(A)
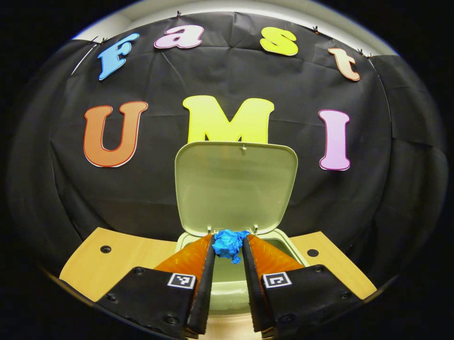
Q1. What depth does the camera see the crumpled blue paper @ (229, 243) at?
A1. Approximately 119 mm.

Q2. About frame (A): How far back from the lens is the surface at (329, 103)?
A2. Roughly 475 mm.

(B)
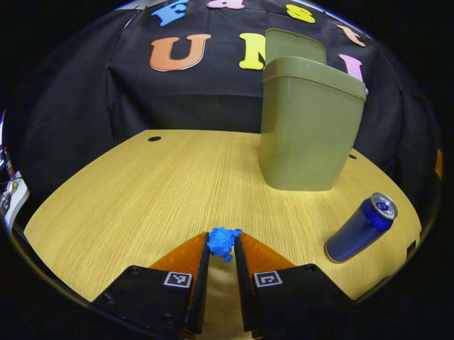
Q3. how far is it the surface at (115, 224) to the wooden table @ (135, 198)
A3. Somewhere around 73 mm.

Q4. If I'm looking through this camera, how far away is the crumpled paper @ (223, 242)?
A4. Close to 117 mm.

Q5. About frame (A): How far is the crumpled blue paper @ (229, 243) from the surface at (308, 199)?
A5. 542 mm

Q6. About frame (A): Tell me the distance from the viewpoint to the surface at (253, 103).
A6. Estimated at 491 mm.

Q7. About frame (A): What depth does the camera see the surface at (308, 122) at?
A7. 494 mm or so.

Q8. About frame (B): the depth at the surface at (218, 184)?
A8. Maybe 296 mm.

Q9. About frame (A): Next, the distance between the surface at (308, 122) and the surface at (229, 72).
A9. About 372 mm, straight-line.

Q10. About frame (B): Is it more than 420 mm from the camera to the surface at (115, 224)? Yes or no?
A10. No

